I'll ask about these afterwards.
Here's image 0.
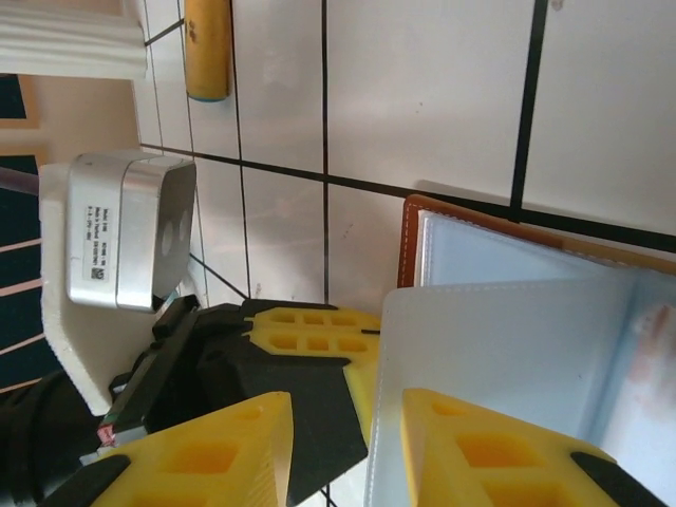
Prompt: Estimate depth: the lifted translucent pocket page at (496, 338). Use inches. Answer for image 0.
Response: 3.5 in.

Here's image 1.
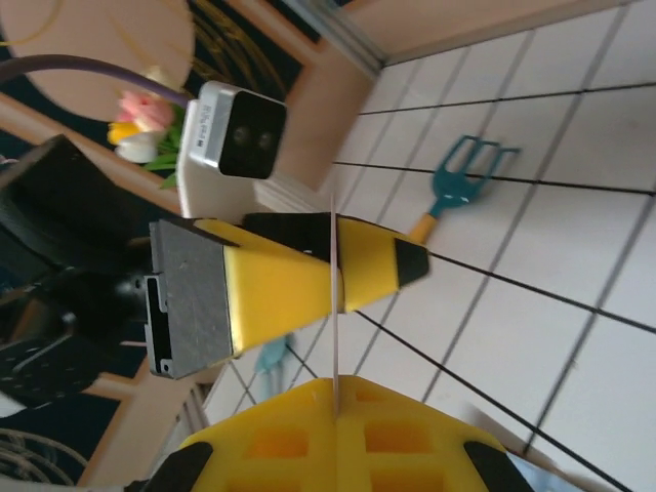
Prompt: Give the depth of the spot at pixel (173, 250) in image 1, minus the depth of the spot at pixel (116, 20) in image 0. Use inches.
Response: -10.2 in.

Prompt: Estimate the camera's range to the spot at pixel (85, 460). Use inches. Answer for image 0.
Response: 5.3 in.

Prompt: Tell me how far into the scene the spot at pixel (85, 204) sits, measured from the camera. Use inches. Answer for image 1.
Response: 8.2 in.

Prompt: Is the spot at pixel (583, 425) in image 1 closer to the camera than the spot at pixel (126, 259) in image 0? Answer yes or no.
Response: No.

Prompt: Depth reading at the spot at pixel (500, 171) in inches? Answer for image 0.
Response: 4.9 in.

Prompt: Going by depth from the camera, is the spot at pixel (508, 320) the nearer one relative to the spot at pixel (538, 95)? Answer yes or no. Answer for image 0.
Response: Yes.

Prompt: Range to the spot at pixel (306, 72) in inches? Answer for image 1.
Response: 29.5 in.

